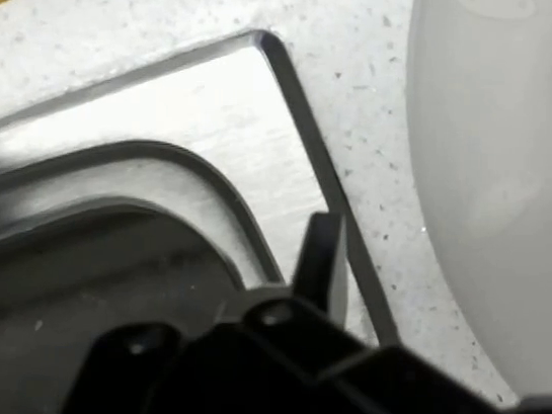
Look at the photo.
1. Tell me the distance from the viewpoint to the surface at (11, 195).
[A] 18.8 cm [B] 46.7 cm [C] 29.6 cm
C
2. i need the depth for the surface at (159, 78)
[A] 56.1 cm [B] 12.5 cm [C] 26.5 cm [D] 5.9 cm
C
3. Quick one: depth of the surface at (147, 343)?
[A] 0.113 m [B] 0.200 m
A
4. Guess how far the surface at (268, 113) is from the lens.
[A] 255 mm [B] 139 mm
A
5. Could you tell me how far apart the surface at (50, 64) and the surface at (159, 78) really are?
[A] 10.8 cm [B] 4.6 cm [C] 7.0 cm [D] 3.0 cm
B
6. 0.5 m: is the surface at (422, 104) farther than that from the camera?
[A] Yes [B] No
B
